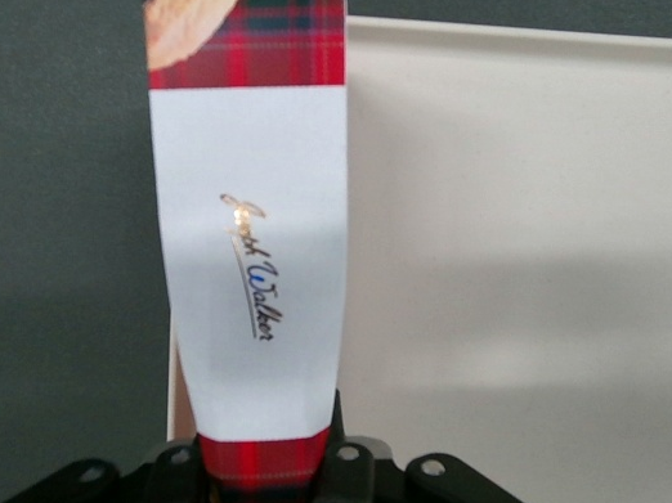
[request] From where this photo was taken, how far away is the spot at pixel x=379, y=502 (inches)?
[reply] 4.1 inches.
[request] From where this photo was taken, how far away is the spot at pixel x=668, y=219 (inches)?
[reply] 7.3 inches.
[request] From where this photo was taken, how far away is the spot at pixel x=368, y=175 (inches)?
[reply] 7.0 inches.
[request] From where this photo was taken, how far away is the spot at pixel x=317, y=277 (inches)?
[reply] 3.8 inches.
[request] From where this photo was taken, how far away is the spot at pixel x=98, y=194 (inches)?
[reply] 6.8 inches.
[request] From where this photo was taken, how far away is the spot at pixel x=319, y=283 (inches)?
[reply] 3.8 inches.
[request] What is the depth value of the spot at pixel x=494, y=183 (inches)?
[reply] 7.2 inches.
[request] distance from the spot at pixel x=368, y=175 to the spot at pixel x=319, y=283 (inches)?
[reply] 3.5 inches.
